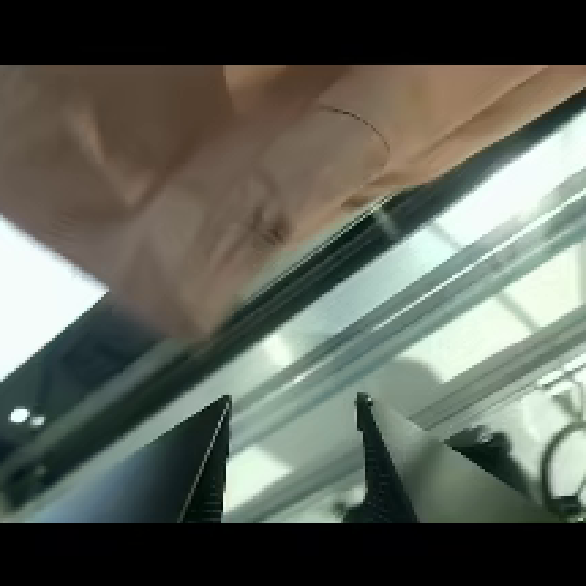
The surface at (298,470) sits 411 millimetres from the camera.
The distance of the surface at (543,358) from the surface at (298,470) is about 162 millimetres.
The camera sees the surface at (530,331) at a depth of 349 millimetres.
